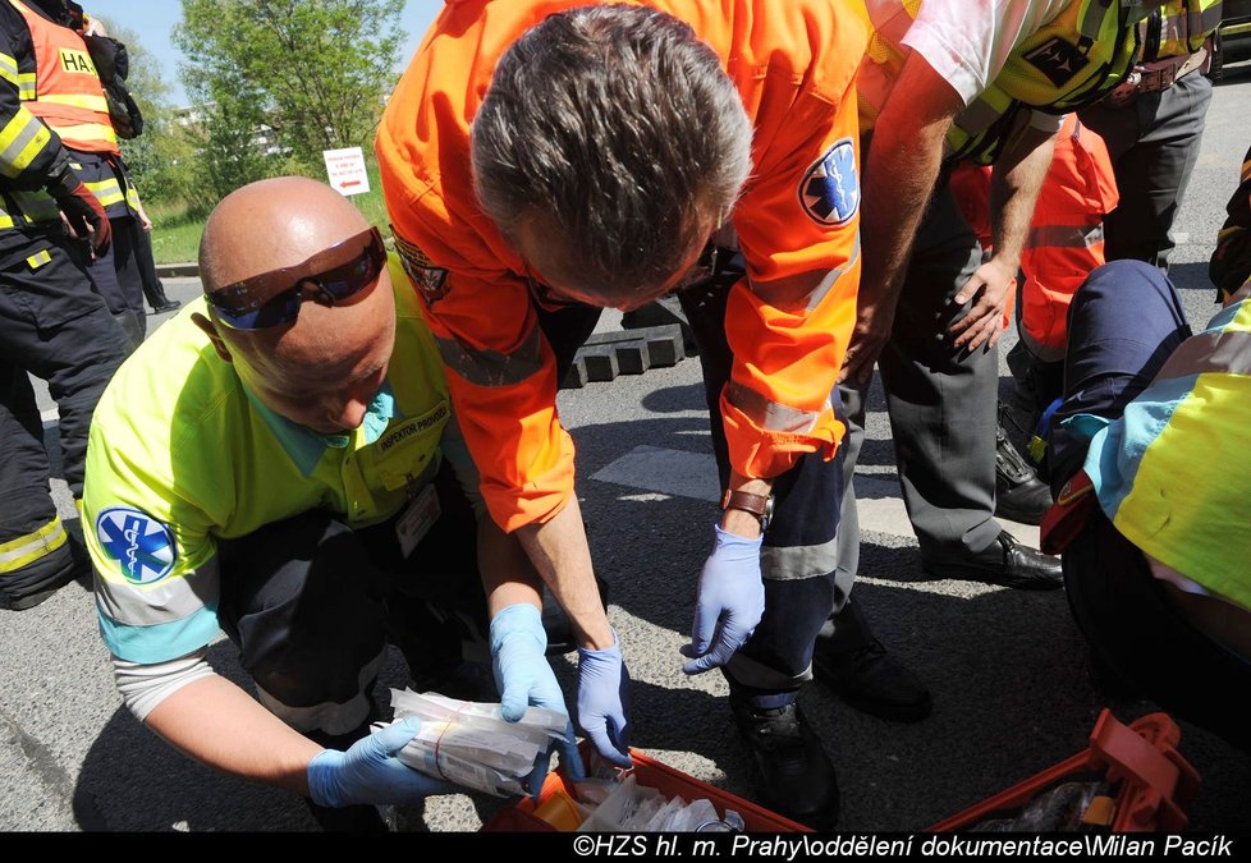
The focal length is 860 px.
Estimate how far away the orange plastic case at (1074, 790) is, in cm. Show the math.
Opposite edges: (928, 829), (1185, 829)
Actual size ≈ 35.7 cm
Apparent size = 1185 - 928 = 257 px
Depth = focal length · actual size / apparent size = 860 · 35.7 / 257 = 119.5 cm
